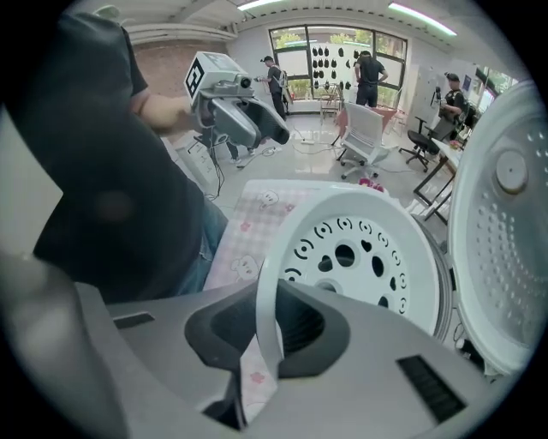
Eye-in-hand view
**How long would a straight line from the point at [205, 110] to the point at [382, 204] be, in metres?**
Roughly 0.285 metres.

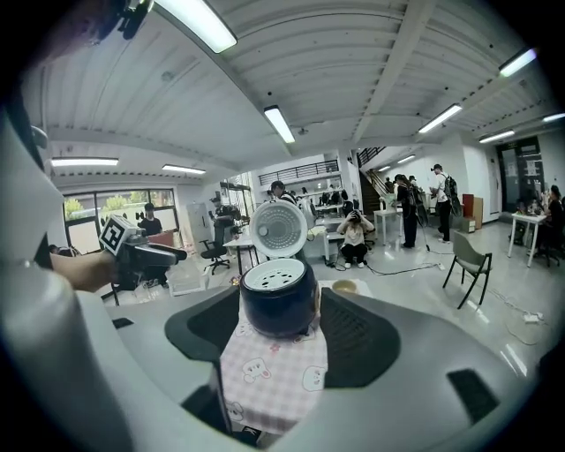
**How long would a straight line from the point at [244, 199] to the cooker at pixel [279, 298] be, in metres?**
Roughly 4.637 metres.

